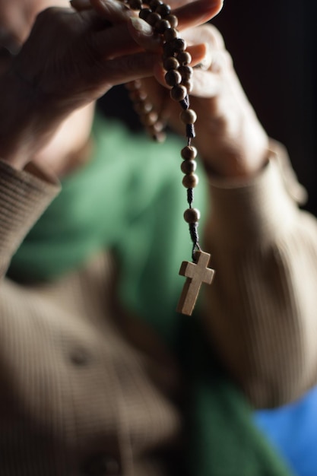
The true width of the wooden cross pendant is 20 millimetres.
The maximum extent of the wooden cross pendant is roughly 41 millimetres.
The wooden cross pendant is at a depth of 514 millimetres.
